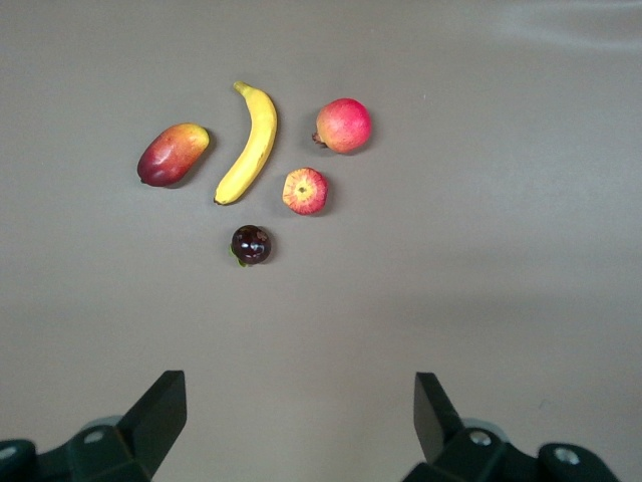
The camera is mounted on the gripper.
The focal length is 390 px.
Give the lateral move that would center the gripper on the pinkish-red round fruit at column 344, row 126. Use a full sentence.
In the left-right direction, the pinkish-red round fruit at column 344, row 126 is displaced from the claw by 3.8 centimeters to the right.
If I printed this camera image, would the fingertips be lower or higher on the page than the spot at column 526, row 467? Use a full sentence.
The fingertips are higher in the camera image.
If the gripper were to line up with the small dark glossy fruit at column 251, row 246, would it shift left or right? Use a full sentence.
From the hand's current position, the small dark glossy fruit at column 251, row 246 is to the left.
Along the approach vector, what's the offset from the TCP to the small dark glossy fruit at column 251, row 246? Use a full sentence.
Along the tool axis, the small dark glossy fruit at column 251, row 246 sits beyond the tool tip by 41.8 centimeters.
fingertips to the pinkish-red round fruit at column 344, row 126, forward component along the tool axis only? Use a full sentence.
The along-axis distance from the fingertips to the pinkish-red round fruit at column 344, row 126 works out to 39.3 centimeters.
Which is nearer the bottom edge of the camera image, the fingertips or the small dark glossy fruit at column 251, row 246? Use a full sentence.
The fingertips are nearer the bottom of the camera image than the small dark glossy fruit at column 251, row 246.
